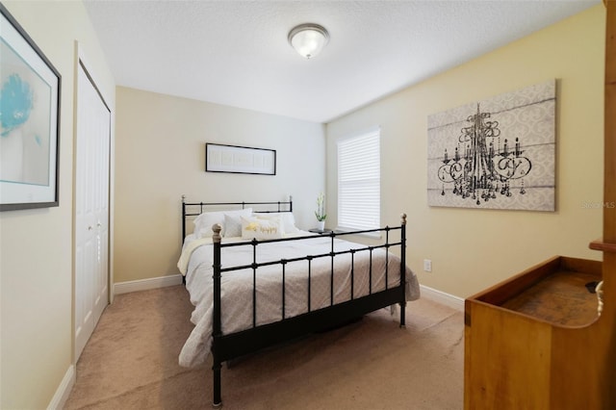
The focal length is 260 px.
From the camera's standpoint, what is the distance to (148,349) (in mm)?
2010

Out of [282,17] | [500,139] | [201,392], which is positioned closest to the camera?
[201,392]

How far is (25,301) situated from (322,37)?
7.93ft

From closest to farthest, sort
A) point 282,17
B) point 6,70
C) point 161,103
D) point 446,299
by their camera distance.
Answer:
point 6,70 → point 282,17 → point 446,299 → point 161,103

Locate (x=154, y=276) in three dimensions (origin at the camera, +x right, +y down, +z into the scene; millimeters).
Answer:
(-1942, 907, 3307)

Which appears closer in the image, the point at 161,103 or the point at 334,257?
the point at 334,257

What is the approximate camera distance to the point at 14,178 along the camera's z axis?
40.4 inches

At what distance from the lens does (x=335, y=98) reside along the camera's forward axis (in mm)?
3477

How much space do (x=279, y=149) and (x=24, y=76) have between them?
128 inches

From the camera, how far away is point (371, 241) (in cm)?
377

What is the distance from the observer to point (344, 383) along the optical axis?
1648 millimetres

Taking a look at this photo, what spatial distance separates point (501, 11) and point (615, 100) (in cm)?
183

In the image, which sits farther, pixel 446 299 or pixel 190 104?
pixel 190 104

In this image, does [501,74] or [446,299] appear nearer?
[501,74]

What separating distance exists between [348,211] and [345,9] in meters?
2.82

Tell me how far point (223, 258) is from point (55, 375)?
109 cm

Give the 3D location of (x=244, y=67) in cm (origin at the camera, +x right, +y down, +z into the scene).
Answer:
(-65, -141, 268)

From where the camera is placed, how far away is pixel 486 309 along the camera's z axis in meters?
0.82

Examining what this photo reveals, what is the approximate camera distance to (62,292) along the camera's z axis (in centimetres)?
150

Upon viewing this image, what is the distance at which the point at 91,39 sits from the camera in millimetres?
2047

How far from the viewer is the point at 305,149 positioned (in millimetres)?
4473

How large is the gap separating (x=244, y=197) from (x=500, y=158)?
3.11m

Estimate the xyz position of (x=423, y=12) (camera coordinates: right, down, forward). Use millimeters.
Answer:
(842, -1394, 1897)
